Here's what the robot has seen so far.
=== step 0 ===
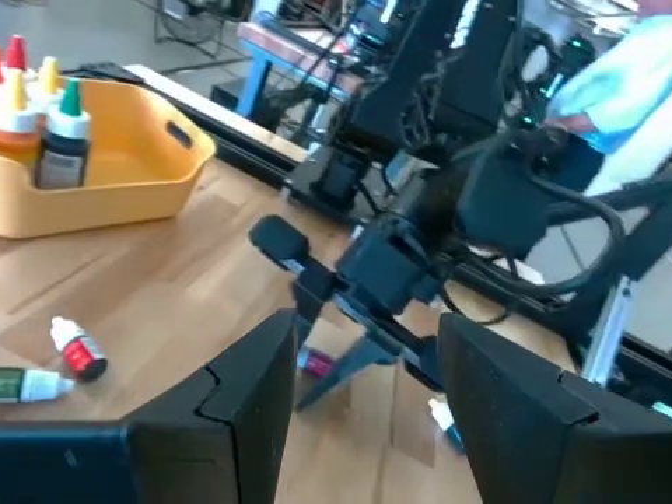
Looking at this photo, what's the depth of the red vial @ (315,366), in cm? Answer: 35.4
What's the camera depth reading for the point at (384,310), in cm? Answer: 29.8
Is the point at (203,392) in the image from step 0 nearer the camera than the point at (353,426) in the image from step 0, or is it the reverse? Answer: point at (203,392) in the image from step 0
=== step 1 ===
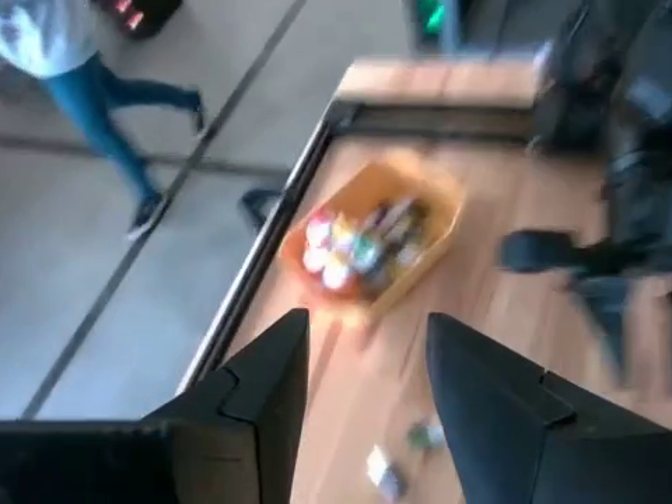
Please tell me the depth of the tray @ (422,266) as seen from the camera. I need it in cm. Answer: 52.8
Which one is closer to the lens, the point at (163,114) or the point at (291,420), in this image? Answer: point at (291,420)
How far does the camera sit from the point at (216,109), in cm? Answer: 248.8
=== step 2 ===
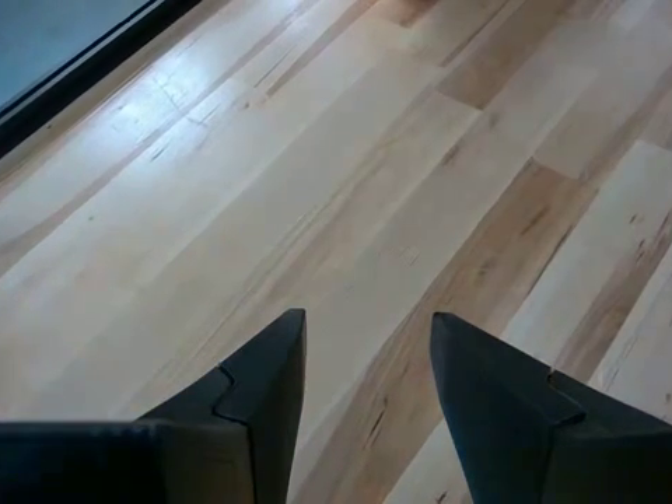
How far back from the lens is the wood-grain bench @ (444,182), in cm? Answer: 28.2
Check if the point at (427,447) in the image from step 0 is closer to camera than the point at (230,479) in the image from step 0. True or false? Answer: false
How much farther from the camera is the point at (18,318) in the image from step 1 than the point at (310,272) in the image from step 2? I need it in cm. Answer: 177.8
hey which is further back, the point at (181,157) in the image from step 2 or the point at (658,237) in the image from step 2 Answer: point at (181,157) in the image from step 2
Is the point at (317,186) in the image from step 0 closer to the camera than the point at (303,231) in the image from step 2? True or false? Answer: false
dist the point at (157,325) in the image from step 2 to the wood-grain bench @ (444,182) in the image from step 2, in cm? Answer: 19.2
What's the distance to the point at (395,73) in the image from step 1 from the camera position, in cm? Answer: 78.7
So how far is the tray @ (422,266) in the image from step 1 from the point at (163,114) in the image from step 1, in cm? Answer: 249.8
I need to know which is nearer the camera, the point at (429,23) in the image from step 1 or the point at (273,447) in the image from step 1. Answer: point at (273,447) in the image from step 1
